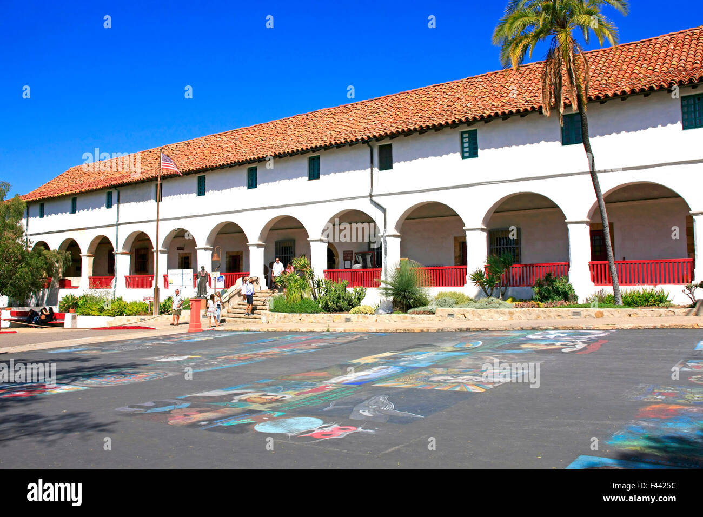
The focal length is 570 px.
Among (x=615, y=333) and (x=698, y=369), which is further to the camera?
(x=615, y=333)

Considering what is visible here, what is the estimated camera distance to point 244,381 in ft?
31.7

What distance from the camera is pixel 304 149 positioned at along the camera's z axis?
23828 mm

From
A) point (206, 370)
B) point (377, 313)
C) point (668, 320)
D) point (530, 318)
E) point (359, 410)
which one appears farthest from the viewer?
point (377, 313)

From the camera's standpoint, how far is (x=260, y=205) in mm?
26016

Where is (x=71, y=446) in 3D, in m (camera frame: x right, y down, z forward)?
(-2.93, 1.96, 5.95)

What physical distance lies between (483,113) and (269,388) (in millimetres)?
13835

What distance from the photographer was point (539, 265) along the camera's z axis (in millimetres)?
19172

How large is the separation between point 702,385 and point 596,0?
1233cm

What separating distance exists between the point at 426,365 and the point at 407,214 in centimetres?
1233

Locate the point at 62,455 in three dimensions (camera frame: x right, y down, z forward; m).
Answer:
(-2.86, 1.94, 5.63)

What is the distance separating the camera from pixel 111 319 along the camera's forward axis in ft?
86.0

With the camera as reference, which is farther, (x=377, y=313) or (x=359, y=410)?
(x=377, y=313)

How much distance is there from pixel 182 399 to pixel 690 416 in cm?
645

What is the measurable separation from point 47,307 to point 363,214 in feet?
61.0

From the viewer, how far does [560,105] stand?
53.5 feet

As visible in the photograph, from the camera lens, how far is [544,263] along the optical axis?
21.1 metres

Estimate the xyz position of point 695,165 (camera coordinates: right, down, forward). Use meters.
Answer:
(9.89, -2.66, 16.38)

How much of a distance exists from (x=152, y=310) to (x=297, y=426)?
21.9 metres

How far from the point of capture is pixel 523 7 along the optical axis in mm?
16266

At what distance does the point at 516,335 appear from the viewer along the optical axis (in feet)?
43.9

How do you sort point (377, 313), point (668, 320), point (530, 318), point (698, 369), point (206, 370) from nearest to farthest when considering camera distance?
point (698, 369)
point (206, 370)
point (668, 320)
point (530, 318)
point (377, 313)
